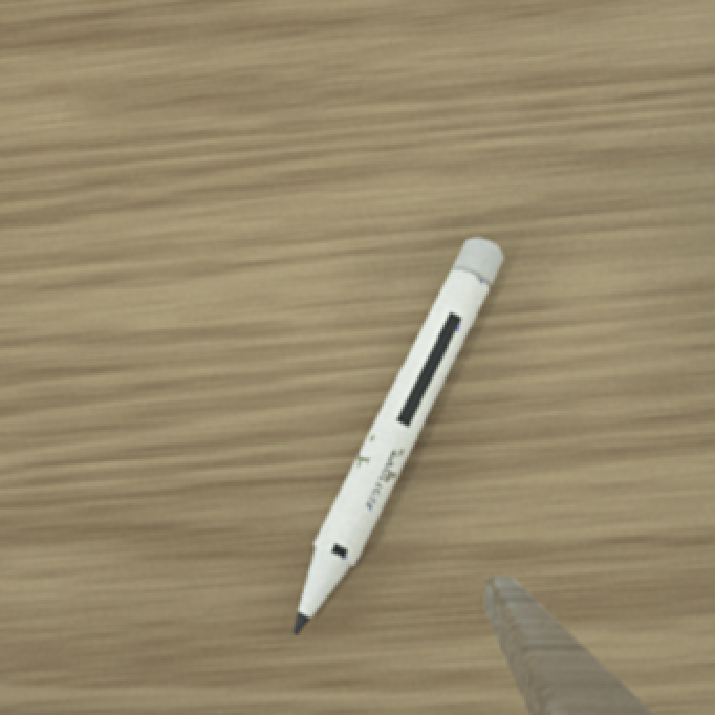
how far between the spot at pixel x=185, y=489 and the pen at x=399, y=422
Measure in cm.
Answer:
Just about 4.5 cm.
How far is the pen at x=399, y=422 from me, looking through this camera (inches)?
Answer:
Its depth is about 7.9 in.
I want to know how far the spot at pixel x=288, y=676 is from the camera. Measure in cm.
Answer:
It's roughly 19.7 cm from the lens.
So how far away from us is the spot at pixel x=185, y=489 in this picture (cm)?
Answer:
I'd say 20.8 cm.
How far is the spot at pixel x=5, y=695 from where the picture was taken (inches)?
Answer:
I'd estimate 7.8 in.
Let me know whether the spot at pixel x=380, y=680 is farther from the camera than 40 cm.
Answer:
no
